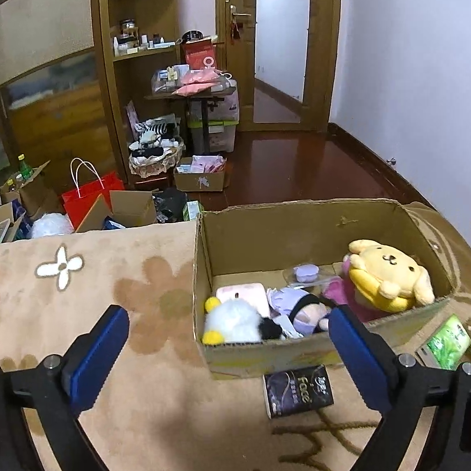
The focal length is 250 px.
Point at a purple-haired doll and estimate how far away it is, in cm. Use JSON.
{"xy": [298, 305], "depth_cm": 23.3}
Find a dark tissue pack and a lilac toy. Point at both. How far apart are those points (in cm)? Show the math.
Dark tissue pack: at (297, 391), depth ≈ 20.4 cm
Lilac toy: at (306, 273), depth ≈ 28.4 cm
Gap in the image plane ≈ 10.7 cm
Depth gap = 28.4 − 20.4 = 8.0 cm
Distance = √(gap in the image plane² + depth gap²) = √(10.7² + 8.0²) = 13.4 cm
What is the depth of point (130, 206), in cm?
80.8
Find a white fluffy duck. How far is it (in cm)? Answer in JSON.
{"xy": [232, 325], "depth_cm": 18.4}
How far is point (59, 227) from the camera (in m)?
0.78
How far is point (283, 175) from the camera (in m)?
1.42
